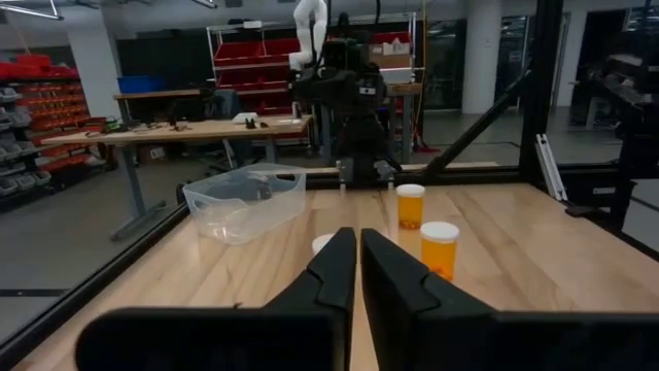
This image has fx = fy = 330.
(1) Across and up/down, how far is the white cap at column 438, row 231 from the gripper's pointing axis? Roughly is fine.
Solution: Aligning the claw with the white cap at column 438, row 231 in the gripper's frame takes 5 in to the right and 5 in down.
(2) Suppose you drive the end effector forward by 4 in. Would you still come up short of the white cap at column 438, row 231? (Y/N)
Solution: Y
